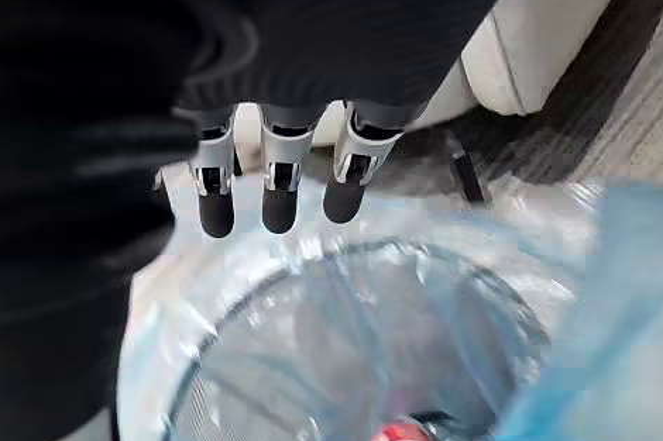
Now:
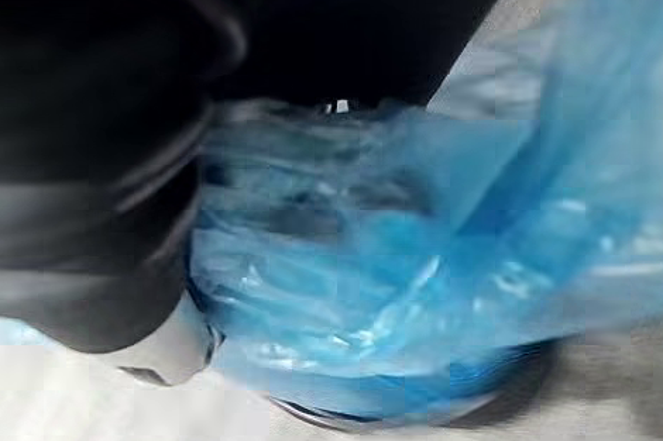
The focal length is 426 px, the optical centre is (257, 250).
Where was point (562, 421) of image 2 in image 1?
out of view
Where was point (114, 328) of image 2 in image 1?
on the gripper
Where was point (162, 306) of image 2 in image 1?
on the gripper
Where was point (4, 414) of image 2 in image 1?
out of view
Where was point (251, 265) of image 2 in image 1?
out of view
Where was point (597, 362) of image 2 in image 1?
out of view
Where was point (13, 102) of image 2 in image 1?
on the gripper
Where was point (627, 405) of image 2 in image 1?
out of view
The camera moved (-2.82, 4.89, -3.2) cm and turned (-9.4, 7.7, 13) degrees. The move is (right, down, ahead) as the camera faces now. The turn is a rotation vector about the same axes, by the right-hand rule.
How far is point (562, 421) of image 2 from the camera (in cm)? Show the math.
Same point in image 1: out of view, so can't triangulate
Depth ≈ 35.3 cm
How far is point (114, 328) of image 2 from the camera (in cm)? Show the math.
Same point in image 1: it moves with the camera, so can't triangulate
Depth ≈ 7.6 cm
